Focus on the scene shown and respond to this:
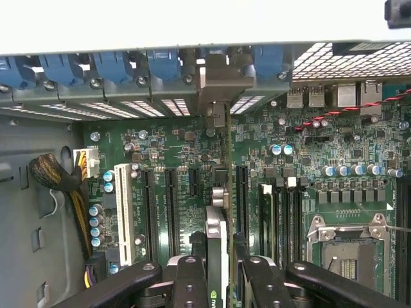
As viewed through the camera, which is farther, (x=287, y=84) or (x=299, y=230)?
(x=299, y=230)

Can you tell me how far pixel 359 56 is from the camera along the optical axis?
0.444 feet

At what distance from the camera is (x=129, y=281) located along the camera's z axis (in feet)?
0.299

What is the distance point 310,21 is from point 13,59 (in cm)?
10.4

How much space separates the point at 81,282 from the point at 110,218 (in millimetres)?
59

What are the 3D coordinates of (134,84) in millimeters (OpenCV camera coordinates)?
(-31, -32, 110)

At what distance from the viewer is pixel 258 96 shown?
0.128 meters

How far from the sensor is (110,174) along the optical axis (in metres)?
0.214

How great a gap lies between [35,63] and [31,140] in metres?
0.076

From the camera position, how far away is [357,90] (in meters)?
0.193

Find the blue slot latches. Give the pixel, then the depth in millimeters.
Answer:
(116,67), 98 millimeters

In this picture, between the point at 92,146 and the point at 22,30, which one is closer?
the point at 22,30

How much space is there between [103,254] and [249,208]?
0.442 ft

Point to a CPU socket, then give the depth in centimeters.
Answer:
(351, 248), 22.6 centimeters

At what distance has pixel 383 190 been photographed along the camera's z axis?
0.220 meters

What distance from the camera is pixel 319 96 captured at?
204 millimetres

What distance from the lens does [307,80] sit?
7.26 inches

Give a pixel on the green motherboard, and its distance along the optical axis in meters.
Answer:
(173, 146), 0.220 meters

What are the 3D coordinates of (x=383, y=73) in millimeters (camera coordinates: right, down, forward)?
(124, -58, 174)

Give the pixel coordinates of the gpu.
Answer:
(217, 234)

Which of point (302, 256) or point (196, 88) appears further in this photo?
point (302, 256)
